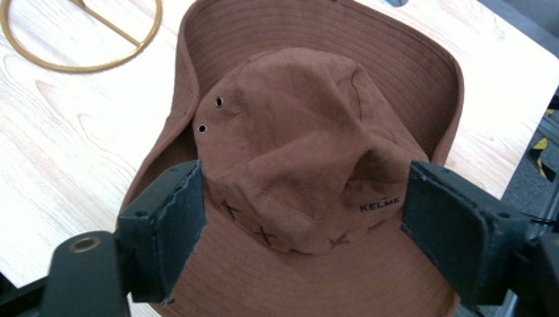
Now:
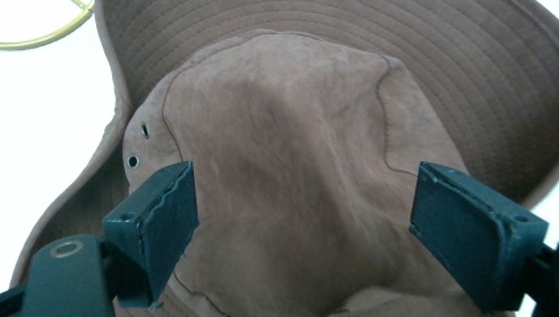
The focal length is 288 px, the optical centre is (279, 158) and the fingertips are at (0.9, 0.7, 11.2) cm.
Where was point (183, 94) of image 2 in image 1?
[249, 75]
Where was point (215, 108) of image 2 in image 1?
[271, 80]
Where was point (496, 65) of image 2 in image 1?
[416, 75]
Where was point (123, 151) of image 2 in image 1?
[193, 123]
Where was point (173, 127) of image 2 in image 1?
[242, 95]
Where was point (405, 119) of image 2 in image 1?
[369, 99]
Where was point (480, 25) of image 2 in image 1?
[403, 53]
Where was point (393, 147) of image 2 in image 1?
[365, 115]
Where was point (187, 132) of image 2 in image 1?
[251, 98]
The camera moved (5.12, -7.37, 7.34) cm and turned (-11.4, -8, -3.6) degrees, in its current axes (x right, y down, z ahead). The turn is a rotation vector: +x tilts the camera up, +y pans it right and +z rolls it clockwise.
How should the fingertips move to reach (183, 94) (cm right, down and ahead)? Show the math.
Match in image 1: (249, 75)
Lens distortion: small
Corrected for the turn = (249, 75) rotated by (11.4, 8, 3.6) degrees = (296, 8)
Parallax in x = 296 − 183 = 113 px
Pixels from centre = 296 − 279 = 17 px
Depth = (focal length × move right − pixels from centre × move ahead) / parallax = (288 × 5.12 − 17 × 7.34) / 113 = (1474.56 − 124.78) / 113 = 1349.78 / 113 = 11.9 cm
Right of the camera = (x − centre x) × depth / focal length = (183 − 279) × 11.9 / 288 = -4.0 cm
Down from the camera = (y − centre y) × depth / focal length = (94 − 158) × 11.9 / 288 = -2.6 cm
From the fingertips = (right, down, depth) − fingertips = (-4.0, -2.6, 11.9) − (0.9, 0.7, 11.2) = (-4.9, -3.3, 0.7) cm
Would closing now pinch that exact spot? no
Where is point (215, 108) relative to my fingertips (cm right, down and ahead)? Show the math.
Match in image 1: (271, 80)
Lens distortion: small
Corrected for the turn = (271, 80) rotated by (11.4, 8, 3.6) degrees = (320, 14)
Parallax in x = 320 − 215 = 105 px
Pixels from centre = 320 − 279 = 41 px
Depth = (focal length × move right − pixels from centre × move ahead) / parallax = (288 × 5.12 − 41 × 7.34) / 105 = (1474.56 − 300.94) / 105 = 1173.62 / 105 = 11.2 cm
Right of the camera = (x − centre x) × depth / focal length = (215 − 279) × 11.2 / 288 = -2.5 cm
Down from the camera = (y − centre y) × depth / focal length = (108 − 158) × 11.2 / 288 = -1.9 cm
From the fingertips = (right, down, depth) − fingertips = (-2.5, -1.9, 11.2) − (0.9, 0.7, 11.2) = (-3.4, -2.6, 0.0) cm
Would closing now pinch that exact spot? no
